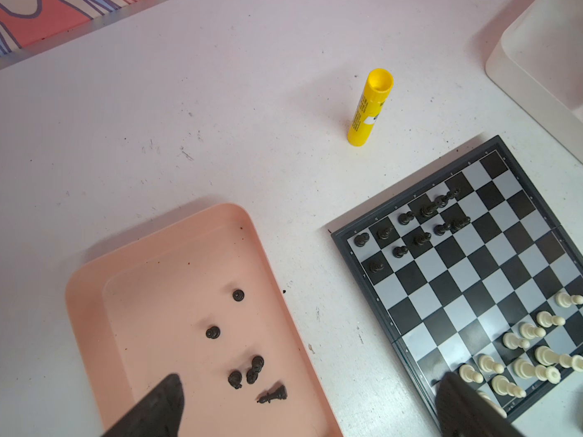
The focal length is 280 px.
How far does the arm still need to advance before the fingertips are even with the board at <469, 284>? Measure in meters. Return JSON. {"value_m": 0.190}
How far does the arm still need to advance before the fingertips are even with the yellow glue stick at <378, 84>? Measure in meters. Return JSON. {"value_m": 0.245}
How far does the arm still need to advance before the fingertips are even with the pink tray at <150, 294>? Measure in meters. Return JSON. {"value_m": 0.184}
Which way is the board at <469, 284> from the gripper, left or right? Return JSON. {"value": "right"}
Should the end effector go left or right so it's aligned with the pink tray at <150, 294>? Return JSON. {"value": "left"}
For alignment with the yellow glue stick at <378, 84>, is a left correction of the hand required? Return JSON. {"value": false}
